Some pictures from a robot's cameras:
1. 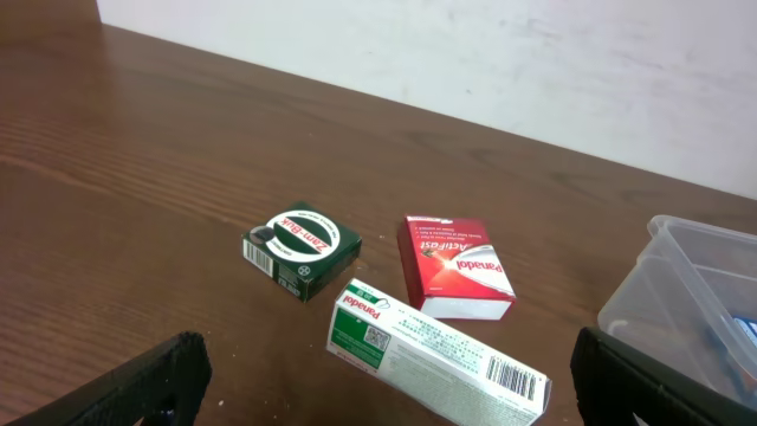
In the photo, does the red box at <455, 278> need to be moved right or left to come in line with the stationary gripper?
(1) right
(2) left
(2) left
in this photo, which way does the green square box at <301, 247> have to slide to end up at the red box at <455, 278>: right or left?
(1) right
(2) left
(1) right
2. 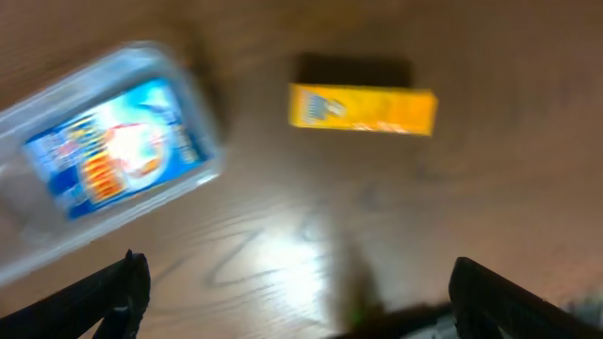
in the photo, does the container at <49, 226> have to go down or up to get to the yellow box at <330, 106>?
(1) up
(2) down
(1) up
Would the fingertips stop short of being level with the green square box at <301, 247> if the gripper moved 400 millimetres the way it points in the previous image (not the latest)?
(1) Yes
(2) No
(2) No
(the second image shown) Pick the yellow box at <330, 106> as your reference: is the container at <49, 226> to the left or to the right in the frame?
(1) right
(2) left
(2) left
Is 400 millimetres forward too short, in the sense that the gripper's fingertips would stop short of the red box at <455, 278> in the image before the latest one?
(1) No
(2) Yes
(1) No
